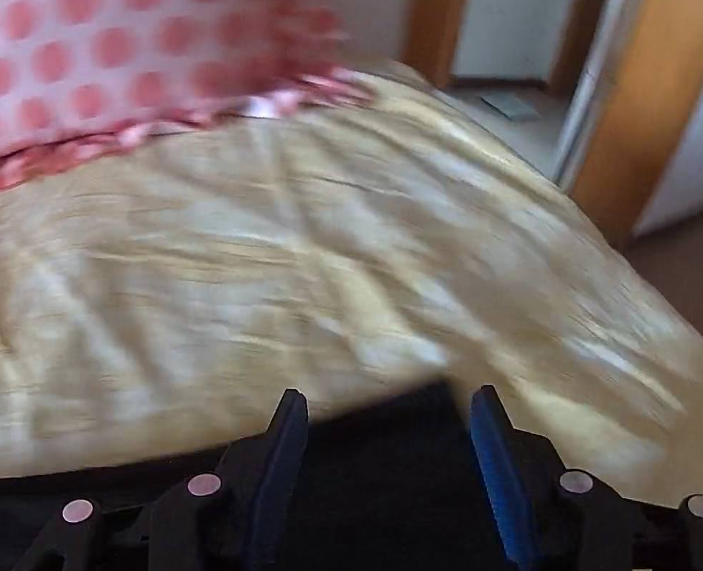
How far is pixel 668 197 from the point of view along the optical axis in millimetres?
1278

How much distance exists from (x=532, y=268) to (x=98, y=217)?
24.4cm

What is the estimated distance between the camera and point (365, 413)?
6.26 inches

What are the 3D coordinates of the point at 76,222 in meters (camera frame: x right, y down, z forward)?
(-0.162, -0.037, 0.222)

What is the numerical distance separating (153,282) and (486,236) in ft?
0.566

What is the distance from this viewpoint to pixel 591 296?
0.207m

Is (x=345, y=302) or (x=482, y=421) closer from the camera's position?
(x=482, y=421)

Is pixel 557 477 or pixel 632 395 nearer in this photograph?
pixel 557 477

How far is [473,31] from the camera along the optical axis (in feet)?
6.832

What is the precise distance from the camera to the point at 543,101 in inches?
94.24

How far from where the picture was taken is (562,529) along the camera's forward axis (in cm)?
6.5

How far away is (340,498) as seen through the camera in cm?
13.8

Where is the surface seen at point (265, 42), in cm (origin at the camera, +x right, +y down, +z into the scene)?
(-7.1, -19.0, 30.7)

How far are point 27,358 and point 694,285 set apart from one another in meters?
1.909

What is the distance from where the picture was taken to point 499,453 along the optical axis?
0.092m

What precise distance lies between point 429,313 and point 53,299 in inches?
7.18

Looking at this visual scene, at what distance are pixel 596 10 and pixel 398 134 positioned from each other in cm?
267.4

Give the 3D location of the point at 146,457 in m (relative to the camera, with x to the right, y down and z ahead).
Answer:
(-0.076, 0.062, 0.141)

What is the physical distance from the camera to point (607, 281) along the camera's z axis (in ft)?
0.702

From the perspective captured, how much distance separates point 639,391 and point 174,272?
0.226 m

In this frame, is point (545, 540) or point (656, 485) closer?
point (545, 540)

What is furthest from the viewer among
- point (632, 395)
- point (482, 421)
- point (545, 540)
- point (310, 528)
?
point (632, 395)

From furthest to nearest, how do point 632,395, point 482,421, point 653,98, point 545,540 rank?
point 653,98 → point 632,395 → point 482,421 → point 545,540
